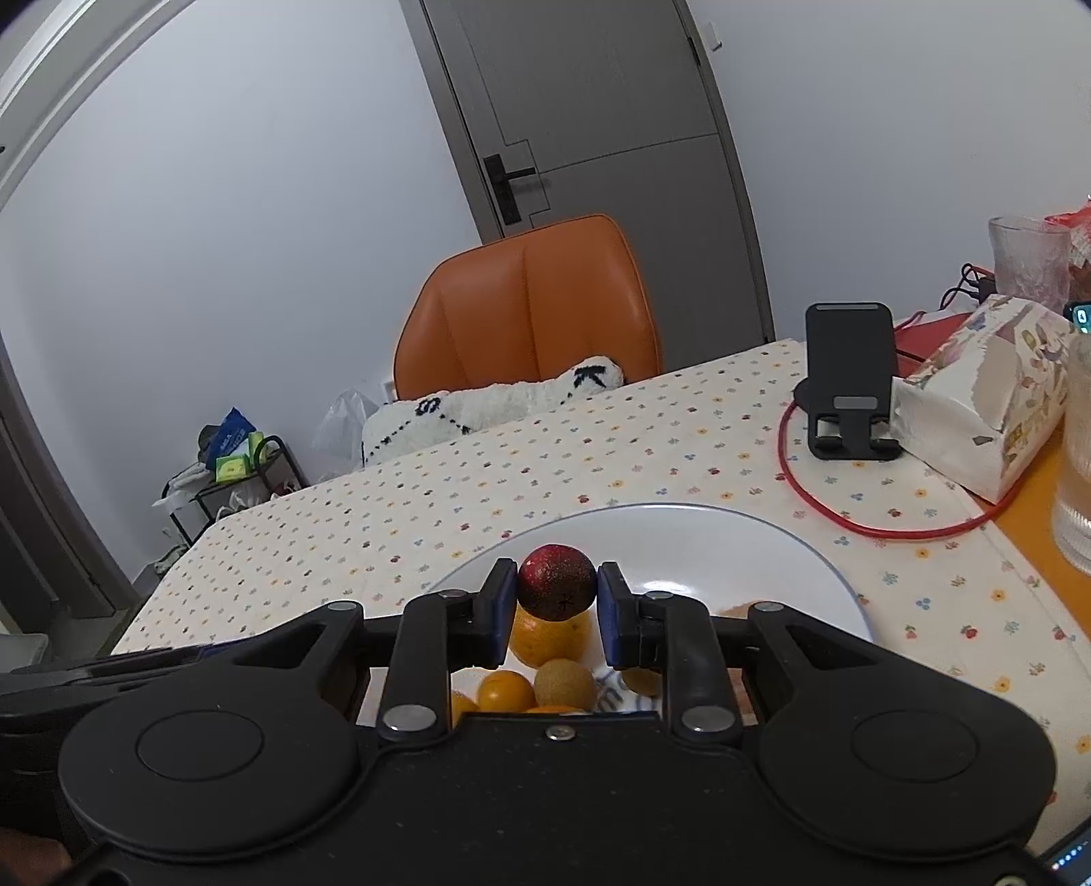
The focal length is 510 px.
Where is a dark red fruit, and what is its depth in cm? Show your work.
Location: (558, 583)
Opposite edges: (556, 544), (556, 621)
Size in pixels = 621 − 544 = 77 px
Real size ≈ 2.1 cm
Distance = focal length × real size ÷ size in pixels = 510 × 2.1 ÷ 77 = 13.9 cm
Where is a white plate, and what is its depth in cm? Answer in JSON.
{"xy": [721, 558], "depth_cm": 22.0}
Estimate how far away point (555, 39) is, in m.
1.244
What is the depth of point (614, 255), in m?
0.663
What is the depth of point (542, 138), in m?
1.406
